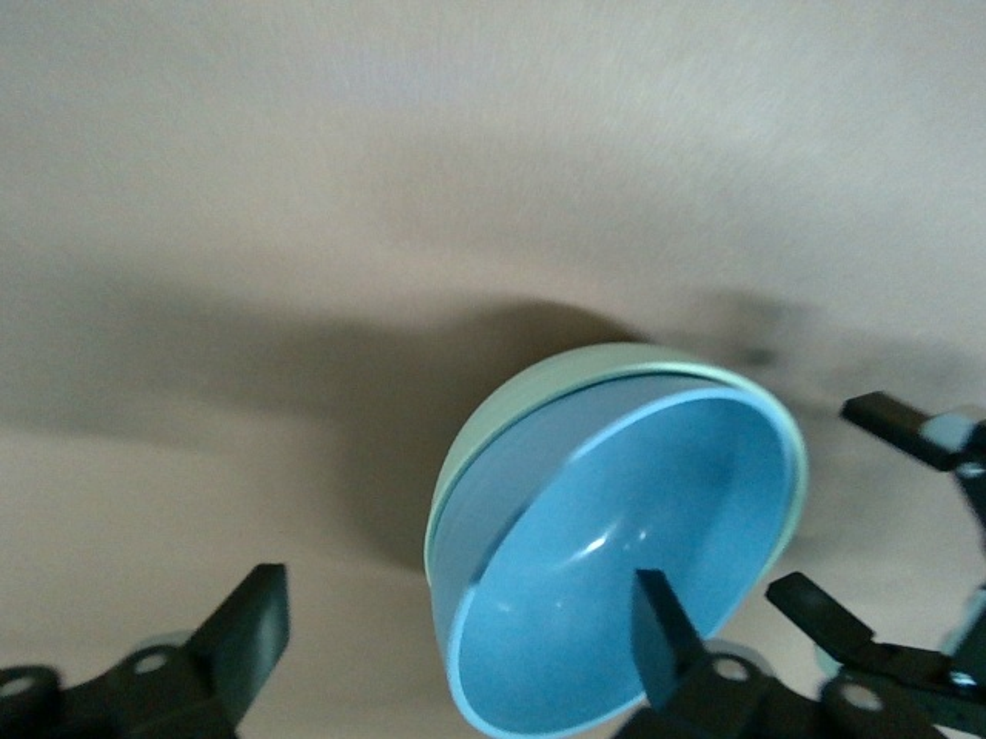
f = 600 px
Teleop check — nudging the hand 5 cm forward, would it still be short of the blue bowl at (x=666, y=470)? Return a boolean.
True

You're trying to reach the blue bowl at (x=666, y=470). Move left or right?
Right.

vertical offset, wrist-cam image, gripper line to the blue bowl at (x=666, y=470)
[centimeters] Roughly is fine.
2 cm up.

